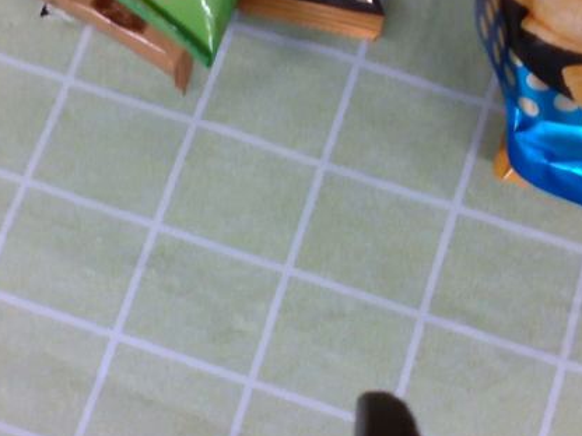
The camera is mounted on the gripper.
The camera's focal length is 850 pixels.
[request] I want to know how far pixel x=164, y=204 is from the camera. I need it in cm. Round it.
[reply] About 30cm
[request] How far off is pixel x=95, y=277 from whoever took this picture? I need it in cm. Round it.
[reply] About 29cm
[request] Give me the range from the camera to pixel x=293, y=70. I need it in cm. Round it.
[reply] About 31cm
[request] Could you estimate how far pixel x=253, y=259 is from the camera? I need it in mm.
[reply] About 294mm
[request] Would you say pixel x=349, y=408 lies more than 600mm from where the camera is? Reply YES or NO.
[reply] NO
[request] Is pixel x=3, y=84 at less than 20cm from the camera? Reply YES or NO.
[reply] NO
